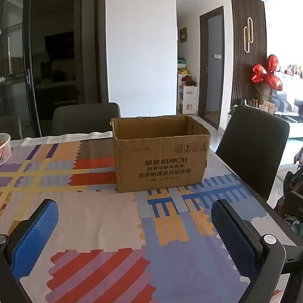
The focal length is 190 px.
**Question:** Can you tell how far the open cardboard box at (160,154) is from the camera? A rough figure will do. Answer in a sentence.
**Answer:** The open cardboard box at (160,154) has a depth from the camera of 422 mm.

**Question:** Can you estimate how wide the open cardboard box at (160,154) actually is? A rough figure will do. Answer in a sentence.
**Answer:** The real-world width of the open cardboard box at (160,154) is close to 231 mm.

